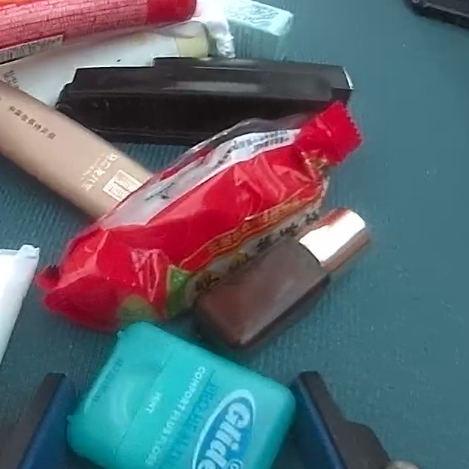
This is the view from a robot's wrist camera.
**Question:** Which way, left or right, would the red tube travel in the picture if someone kicked it straight at the red snack packet at x=246, y=188?
**Answer:** right

**Question:** Which direction, left or right from the camera's perspective, does the red snack packet at x=246, y=188 travel if someone pushes it directly away from the red tube?
**Answer:** right

